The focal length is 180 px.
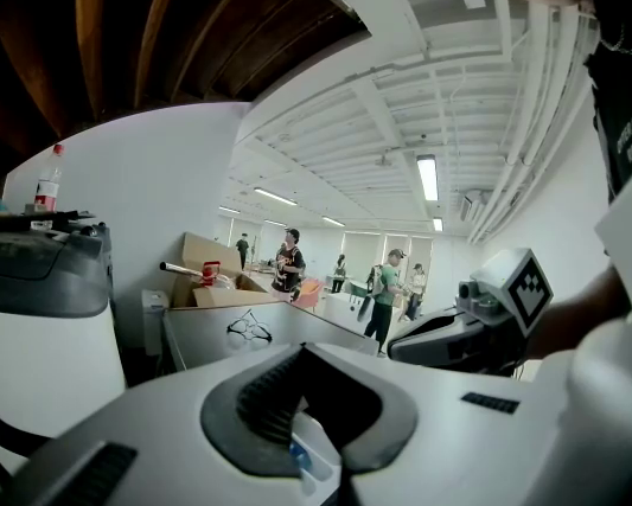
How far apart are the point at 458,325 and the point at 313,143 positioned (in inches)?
106.48

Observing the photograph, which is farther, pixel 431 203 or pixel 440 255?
pixel 440 255

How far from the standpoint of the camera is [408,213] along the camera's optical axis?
14.307ft

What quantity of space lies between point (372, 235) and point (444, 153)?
3.866 m

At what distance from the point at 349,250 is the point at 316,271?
50.96 inches

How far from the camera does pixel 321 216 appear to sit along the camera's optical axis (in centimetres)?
524.8

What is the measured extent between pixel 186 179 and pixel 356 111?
1.777 meters

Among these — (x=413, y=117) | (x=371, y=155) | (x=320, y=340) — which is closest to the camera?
(x=320, y=340)

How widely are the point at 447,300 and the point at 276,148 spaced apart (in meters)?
5.595

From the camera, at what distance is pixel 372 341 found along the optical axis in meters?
0.603

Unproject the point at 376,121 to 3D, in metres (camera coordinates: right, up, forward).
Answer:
(0.589, 1.234, 1.433)

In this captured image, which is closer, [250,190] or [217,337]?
[217,337]

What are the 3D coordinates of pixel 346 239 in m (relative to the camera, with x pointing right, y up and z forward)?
(1.024, 0.435, 5.880)

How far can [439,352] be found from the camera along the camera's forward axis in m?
0.151

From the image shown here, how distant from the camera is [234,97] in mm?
1230

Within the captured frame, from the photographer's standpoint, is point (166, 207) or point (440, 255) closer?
point (166, 207)

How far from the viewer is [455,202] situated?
300.5 centimetres

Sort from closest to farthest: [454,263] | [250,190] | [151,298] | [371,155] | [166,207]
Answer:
1. [151,298]
2. [166,207]
3. [371,155]
4. [250,190]
5. [454,263]

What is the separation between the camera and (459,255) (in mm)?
4496

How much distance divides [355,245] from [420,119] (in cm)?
446.6

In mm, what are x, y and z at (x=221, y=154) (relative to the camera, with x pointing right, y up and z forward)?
(-866, 931, 1399)

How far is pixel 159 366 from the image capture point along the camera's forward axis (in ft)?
1.476

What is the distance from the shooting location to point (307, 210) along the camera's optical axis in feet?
16.502
